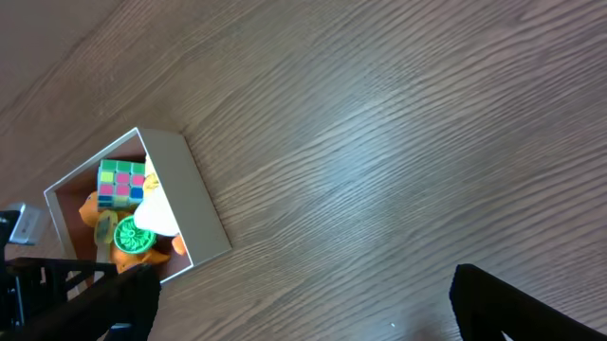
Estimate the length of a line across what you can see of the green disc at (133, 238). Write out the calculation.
True span ~ 5.0 cm
Edges: (117, 226), (147, 248)
Apparent span = sqrt((147 - 117)**2 + (248 - 226)**2) = 37 px
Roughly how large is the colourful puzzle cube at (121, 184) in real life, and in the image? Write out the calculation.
True span ~ 6.7 cm
Edges: (121, 161), (121, 208)
Apparent span = 208 - 161 = 47 px
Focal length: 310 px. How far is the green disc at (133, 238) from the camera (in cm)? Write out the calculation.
Depth = focal length * true span / apparent span = 310 * 5.0 / 37 = 41.9 cm
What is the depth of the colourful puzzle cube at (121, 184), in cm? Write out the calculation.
Depth = focal length * true span / apparent span = 310 * 6.7 / 47 = 44.2 cm
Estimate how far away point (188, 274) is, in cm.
47.0
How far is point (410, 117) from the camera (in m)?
0.38
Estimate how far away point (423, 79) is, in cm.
37.2
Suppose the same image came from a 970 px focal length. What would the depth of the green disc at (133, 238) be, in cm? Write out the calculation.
Depth = focal length * true span / apparent span = 970 * 5.0 / 37 = 131.1 cm
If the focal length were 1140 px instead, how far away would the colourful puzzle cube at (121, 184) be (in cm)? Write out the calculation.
Depth = focal length * true span / apparent span = 1140 * 6.7 / 47 = 162.5 cm
